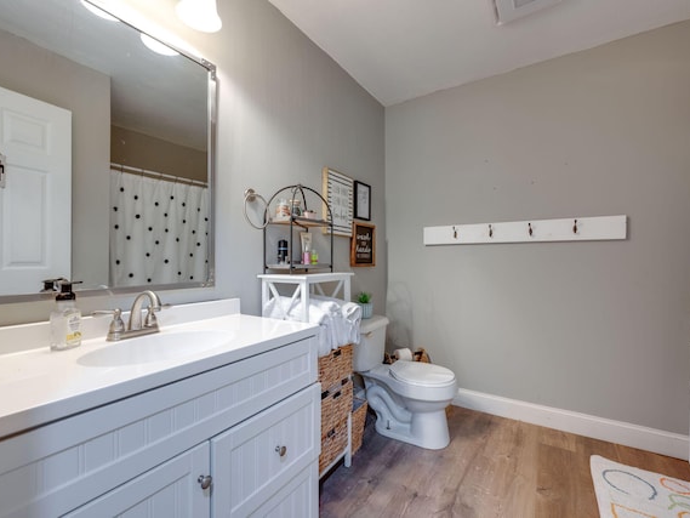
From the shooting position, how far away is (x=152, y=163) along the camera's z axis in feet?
3.91

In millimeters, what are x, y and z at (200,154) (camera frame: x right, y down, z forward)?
(-604, -435, 1321)

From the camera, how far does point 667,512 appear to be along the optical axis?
1.40 metres

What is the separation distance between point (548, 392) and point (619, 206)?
1229mm

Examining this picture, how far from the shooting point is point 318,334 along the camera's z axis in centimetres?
119

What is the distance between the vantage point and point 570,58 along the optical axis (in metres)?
2.06

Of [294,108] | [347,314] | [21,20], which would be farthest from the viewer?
[294,108]

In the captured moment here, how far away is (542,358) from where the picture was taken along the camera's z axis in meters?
2.13

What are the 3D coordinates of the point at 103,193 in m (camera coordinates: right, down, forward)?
(-0.80, -0.22, 1.04)

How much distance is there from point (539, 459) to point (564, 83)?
2.27 m

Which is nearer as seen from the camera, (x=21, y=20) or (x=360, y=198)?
(x=21, y=20)

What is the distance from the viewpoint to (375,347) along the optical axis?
2.03 metres

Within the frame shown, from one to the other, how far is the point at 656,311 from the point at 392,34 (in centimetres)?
220

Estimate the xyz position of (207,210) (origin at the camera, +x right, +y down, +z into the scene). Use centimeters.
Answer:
(-59, -21, 135)

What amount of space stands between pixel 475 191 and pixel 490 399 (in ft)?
4.87

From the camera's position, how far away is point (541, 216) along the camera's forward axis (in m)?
2.13

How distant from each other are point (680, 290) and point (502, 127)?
55.0 inches

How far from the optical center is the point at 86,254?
1.00 m

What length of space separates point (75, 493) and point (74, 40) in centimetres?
124

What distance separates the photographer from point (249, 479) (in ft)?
2.94

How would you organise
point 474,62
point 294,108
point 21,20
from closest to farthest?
point 21,20 < point 294,108 < point 474,62

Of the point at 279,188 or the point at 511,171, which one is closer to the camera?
the point at 279,188

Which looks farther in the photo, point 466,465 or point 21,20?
point 466,465
